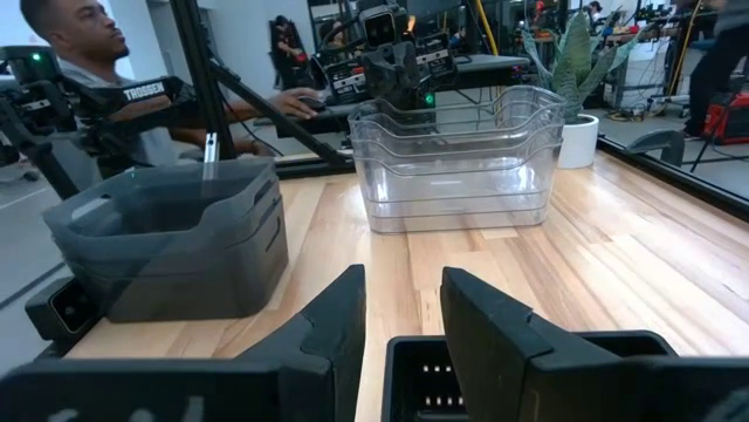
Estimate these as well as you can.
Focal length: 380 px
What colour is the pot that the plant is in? White
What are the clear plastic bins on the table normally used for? They are normally used for storing and organising things.
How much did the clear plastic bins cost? I can't tell from the photo how much the clear plastic bins cost.
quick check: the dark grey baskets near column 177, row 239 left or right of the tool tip Easy: left.
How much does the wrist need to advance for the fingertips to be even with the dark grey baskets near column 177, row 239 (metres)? The dark grey baskets near column 177, row 239 is 0.205m ahead.
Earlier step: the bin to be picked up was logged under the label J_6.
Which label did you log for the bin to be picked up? The bin to be picked up was logged under the label J_6.
